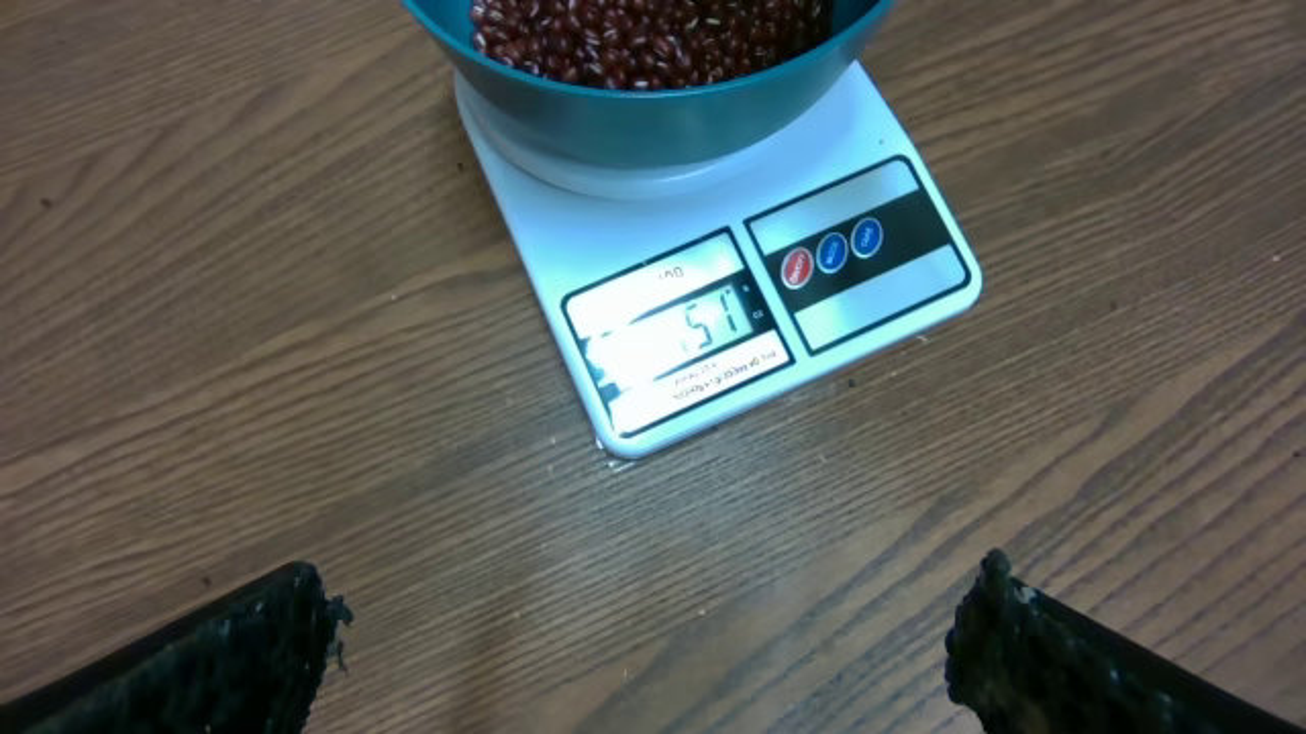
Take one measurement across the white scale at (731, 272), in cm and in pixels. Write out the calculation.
True span ≈ 15.1 cm
Edges: (529, 276), (894, 117)
Span in pixels = √((894 − 529)² + (276 − 117)²) = 398 px
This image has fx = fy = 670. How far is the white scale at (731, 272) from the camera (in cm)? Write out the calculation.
Distance from the camera = focal length × true span / span in pixels = 670 × 15.1 / 398 = 25.4 cm
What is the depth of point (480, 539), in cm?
23.4
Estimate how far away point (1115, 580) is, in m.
0.224
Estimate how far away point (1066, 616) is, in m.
0.078
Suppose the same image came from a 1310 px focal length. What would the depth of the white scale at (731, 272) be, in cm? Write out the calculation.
Distance from the camera = focal length × true span / span in pixels = 1310 × 15.1 / 398 = 49.7 cm
